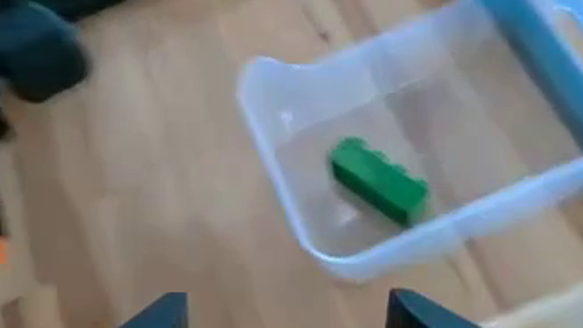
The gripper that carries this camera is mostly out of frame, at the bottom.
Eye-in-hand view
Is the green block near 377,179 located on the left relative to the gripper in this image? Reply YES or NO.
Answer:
NO
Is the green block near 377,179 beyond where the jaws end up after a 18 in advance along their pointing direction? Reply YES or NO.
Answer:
NO
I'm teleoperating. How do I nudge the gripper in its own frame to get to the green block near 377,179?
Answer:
right by 2.8 in, down by 1.9 in, forward by 9.6 in
